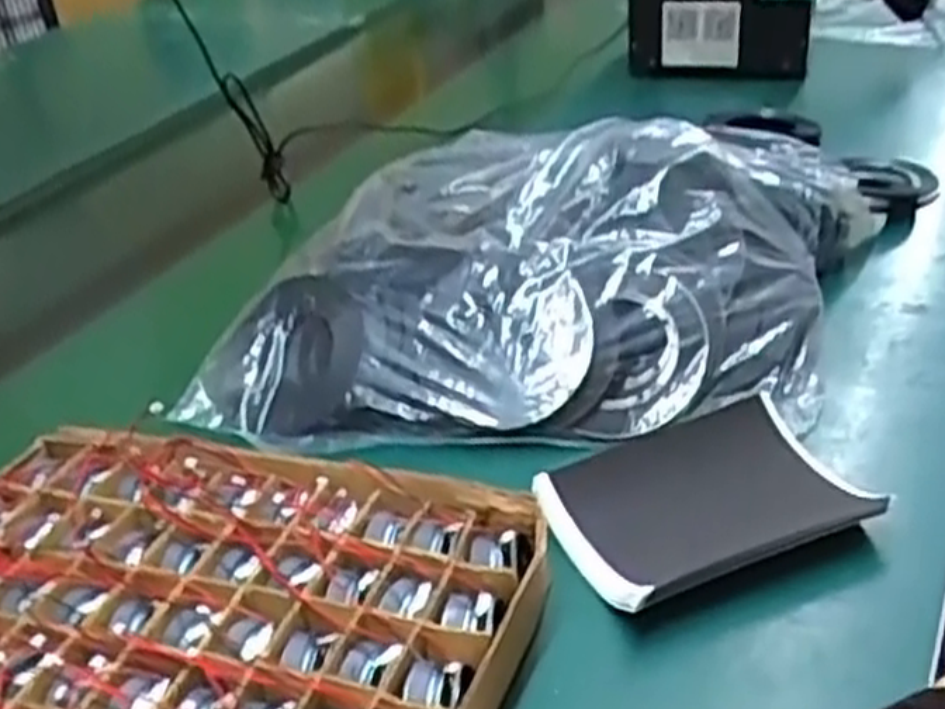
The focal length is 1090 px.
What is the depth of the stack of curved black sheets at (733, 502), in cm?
54.5
